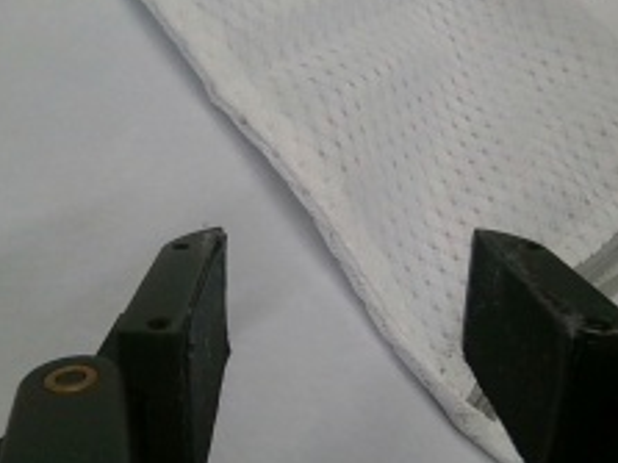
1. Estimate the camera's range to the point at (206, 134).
16 centimetres
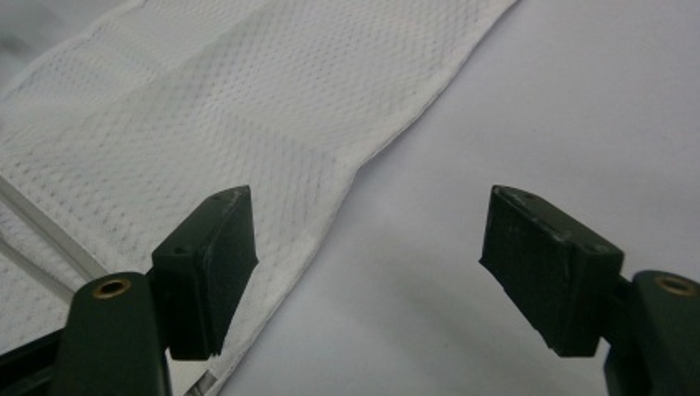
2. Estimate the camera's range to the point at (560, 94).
18 centimetres
